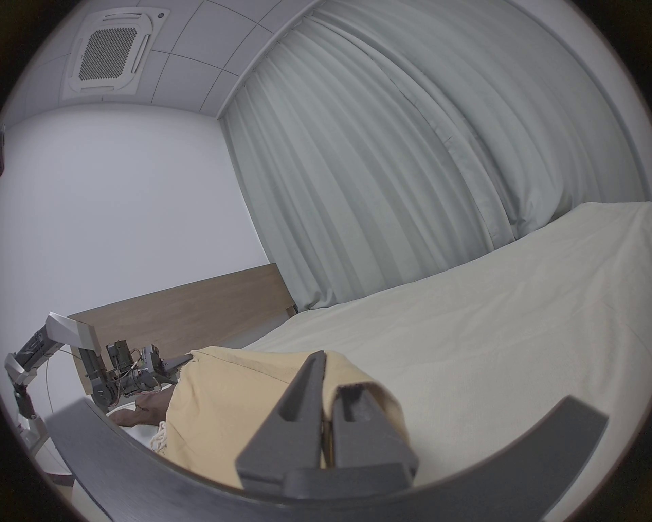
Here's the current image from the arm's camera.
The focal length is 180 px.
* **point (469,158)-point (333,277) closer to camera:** point (469,158)
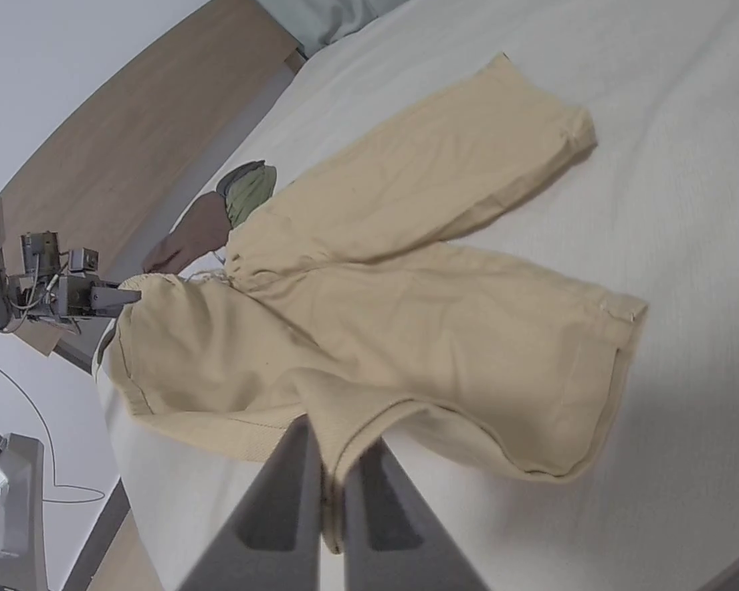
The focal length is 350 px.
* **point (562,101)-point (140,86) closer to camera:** point (562,101)
